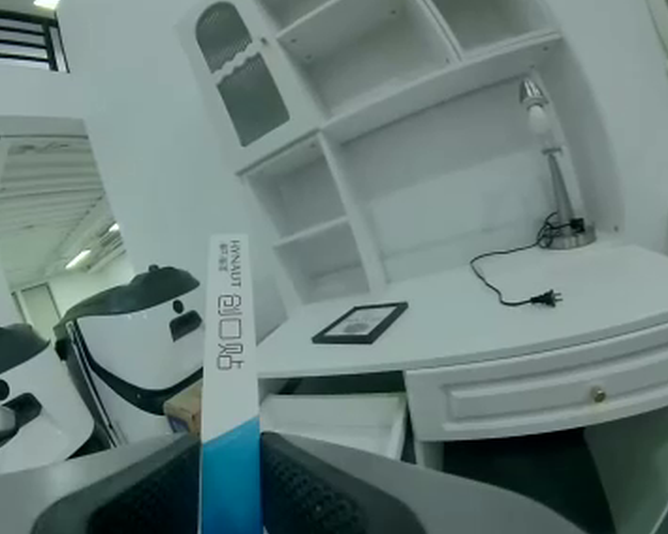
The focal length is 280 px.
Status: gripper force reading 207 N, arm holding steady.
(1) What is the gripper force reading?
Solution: 207 N
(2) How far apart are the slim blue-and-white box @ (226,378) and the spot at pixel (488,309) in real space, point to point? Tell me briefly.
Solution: ~57.5 cm
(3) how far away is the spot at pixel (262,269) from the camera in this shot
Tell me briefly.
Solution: Close to 118.7 cm.
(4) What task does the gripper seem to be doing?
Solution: Putting a slim box into a drawer
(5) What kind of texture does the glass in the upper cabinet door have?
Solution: Ribbed
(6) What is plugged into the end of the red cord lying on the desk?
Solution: The cord is black, and its plug is lying loose
